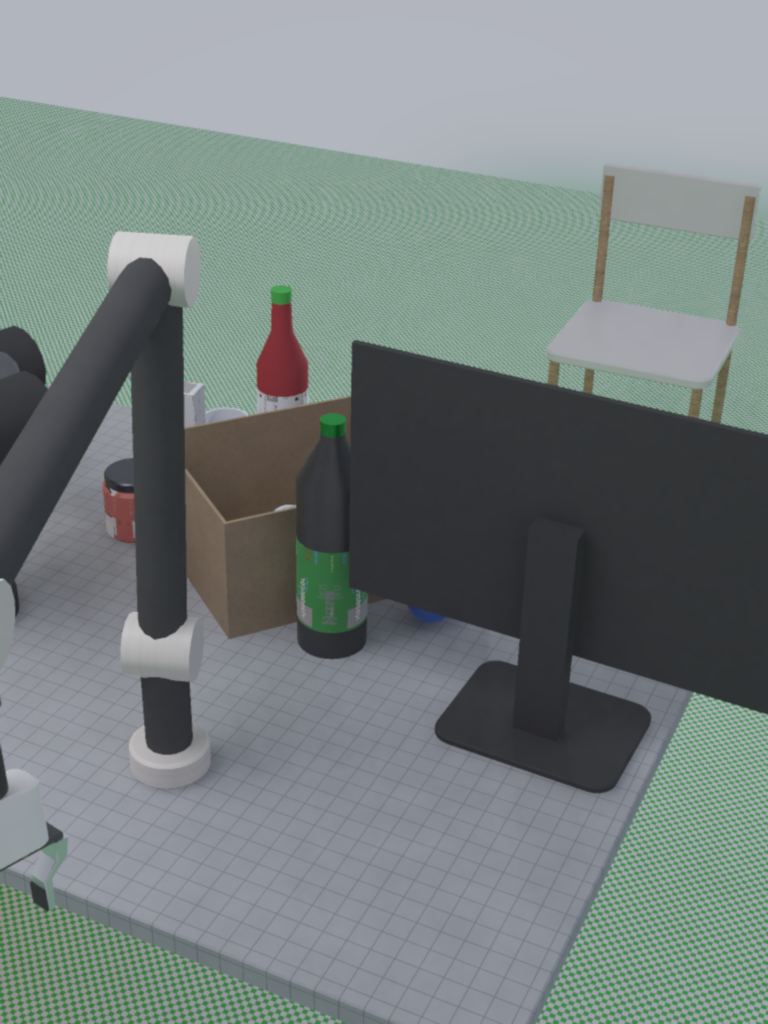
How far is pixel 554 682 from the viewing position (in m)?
1.614

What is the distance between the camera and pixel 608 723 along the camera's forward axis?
1682 mm

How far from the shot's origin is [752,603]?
1482 millimetres

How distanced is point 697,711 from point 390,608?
60.36 inches

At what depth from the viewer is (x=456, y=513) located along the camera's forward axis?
1605mm

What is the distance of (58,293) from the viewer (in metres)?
5.252

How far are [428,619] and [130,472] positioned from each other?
476 millimetres

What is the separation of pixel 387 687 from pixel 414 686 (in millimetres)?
33

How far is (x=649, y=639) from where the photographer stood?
1561mm

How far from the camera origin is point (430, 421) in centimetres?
156.6

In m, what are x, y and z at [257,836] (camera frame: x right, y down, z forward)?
(-0.133, 0.342, 1.522)

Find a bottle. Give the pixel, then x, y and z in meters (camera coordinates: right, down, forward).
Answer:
(327, 550), at (-0.067, 0.046, 1.715)

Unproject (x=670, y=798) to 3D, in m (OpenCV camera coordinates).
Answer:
(0.589, 0.589, 2.975)

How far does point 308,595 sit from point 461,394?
1.195ft

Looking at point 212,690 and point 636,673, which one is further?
point 212,690

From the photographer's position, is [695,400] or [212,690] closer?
[212,690]

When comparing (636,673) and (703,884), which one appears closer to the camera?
(636,673)

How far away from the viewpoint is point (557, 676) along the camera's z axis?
5.276 feet
